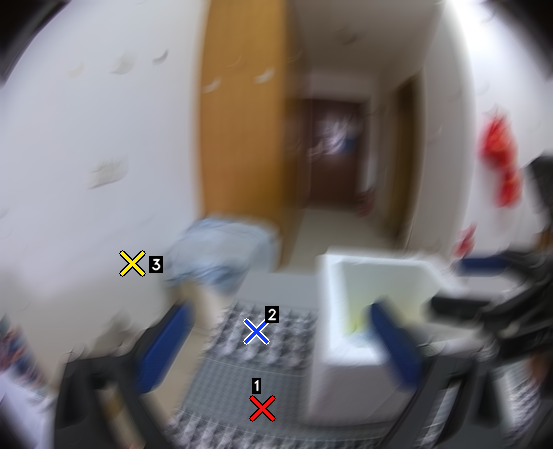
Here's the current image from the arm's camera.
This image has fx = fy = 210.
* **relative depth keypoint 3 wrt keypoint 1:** 63.9 centimetres.
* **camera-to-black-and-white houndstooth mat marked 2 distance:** 35.1 centimetres.
